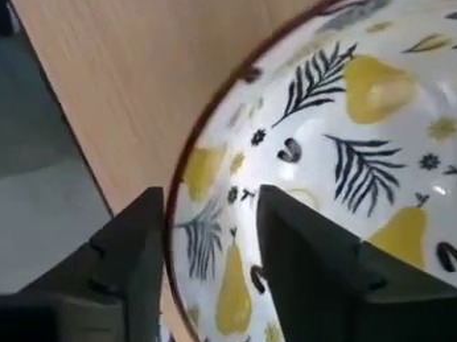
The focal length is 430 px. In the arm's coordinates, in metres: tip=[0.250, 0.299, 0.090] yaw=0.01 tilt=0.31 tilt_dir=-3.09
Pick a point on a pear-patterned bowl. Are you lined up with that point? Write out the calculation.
Pear-patterned bowl: pixel (431, 157)
Going straight down, the gripper lands at: (215, 203)
Error right in the picture ~ 0.058 m
Error up in the picture ~ 0.001 m
Picture right, in the arm's axes = (cos(yaw), sin(yaw)) = (cos(0.01), sin(0.01)) = (1.000, 0.010)
Picture up, in the arm's axes = (-sin(yaw), cos(yaw)) = (-0.010, 1.000)
Move = error right * picture right + error up * picture up = 0.058 * (1.000, 0.010) + 0.001 * (-0.010, 1.000) = (0.058, 0.002) m
New position = tip + move = (0.250, 0.299) + (0.058, 0.002) = (0.308, 0.301) m
Length of the move = sqrt(0.058**2 + 0.002**2) = 0.058 m
Lined up (within 0.02 m)? 0.058 >= 0.02, so no
